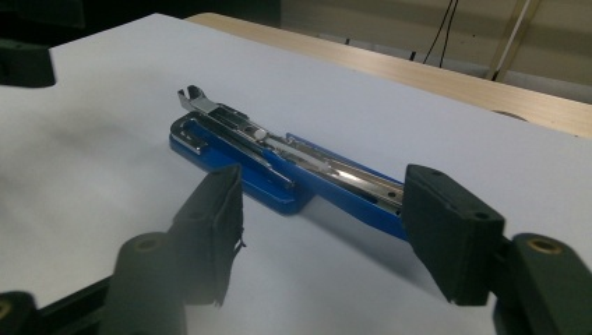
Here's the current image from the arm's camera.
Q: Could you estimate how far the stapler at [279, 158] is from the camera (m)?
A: 0.187 meters.
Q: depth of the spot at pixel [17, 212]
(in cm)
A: 20.7 centimeters.
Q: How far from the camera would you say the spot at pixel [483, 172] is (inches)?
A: 8.3 inches.
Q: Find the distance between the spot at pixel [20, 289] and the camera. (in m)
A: 0.165 meters.
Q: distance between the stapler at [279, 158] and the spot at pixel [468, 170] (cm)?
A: 13.5 centimeters.
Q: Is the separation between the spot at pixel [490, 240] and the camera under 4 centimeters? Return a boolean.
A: False
